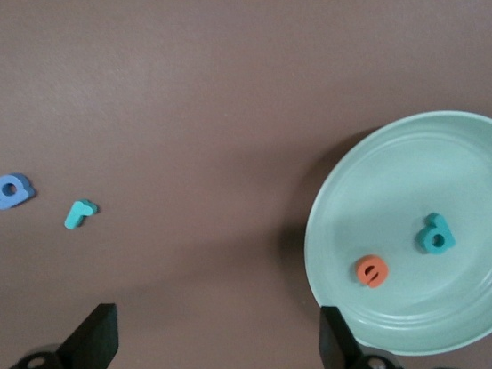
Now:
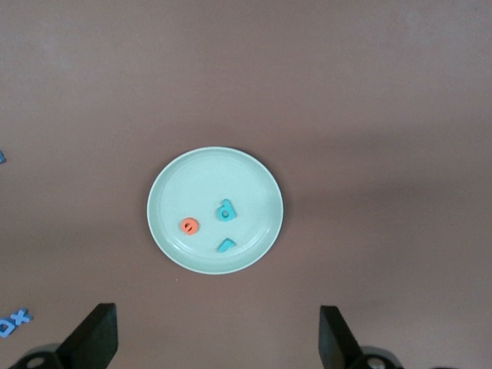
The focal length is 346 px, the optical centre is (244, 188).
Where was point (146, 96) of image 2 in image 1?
[281, 40]
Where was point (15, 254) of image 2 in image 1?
hidden
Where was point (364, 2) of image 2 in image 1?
out of view
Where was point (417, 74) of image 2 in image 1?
out of view
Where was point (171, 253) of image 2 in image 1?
hidden
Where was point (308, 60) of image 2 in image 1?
out of view
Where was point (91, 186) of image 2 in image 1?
[189, 221]
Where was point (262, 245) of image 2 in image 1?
out of view
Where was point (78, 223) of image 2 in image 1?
[170, 290]
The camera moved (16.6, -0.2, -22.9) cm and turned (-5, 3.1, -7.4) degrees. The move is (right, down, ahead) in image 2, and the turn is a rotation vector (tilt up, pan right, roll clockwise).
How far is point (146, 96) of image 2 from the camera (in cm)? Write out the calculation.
In image 1: (281, 40)
Lens distortion: small
With the camera's turn undone = (281, 40) rotated by (5, -3.1, 7.4) degrees = (285, 9)
Shift in x = 285 - 146 = 139 px
Pixels from centre = 285 - 244 = 41 px
Depth = (focal length × move right - pixels from centre × move ahead) / shift = (346 × 16.6 - 41 × (-22.9)) / 139 = (5743.6 - (-938.9)) / 139 = 6682.5 / 139 = 48.1 cm
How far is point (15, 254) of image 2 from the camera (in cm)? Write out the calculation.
In image 1: hidden, so can't triangulate
Depth by eye ≈ 53.7 cm
